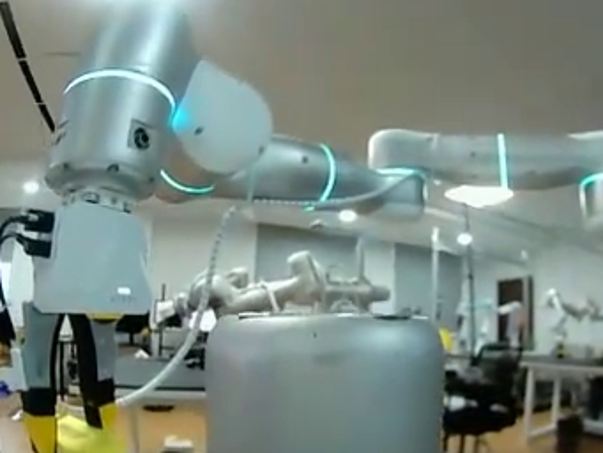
1. Give the depth of the spot at pixel (460,168) relative to the camera. Roughly is fine. Tell me briefly.
About 0.6 meters from the camera.
2. Could you estimate how far the spot at pixel (69,66) is from the camera? Roughly is fine. Tell me briefly.
I'd say 2.1 meters.
3. Measure the spot at pixel (319,112) to the spot at pixel (425,101), straight line. Roughly is fine. Tell me briefly.
roughly 0.8 meters
4. How far off is the spot at pixel (319,112) from whoever took this picture? Roughly is fine. Tell me briefly.
The depth is 2.9 meters.
5. How much distance separates the camera from the spot at pixel (570,108)? Roughly is fine. Tell me briefly.
The spot at pixel (570,108) sits about 2.2 meters away.
